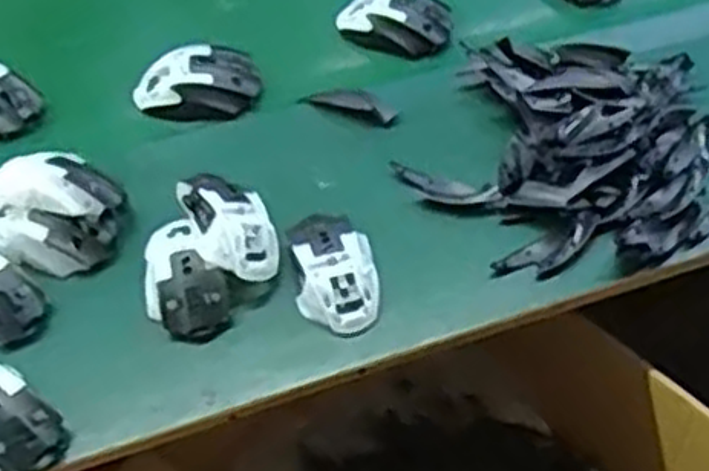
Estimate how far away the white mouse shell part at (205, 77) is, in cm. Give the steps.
Endpoints: (133, 90), (263, 87)
Physical size ≈ 12.3 cm
Apparent size = √((263 - 133)² + (90 - 87)²) = 130 px
Focal length ≈ 970 px
Depth = focal length × physical size / apparent size = 970 × 12.3 / 130 = 91.8 cm
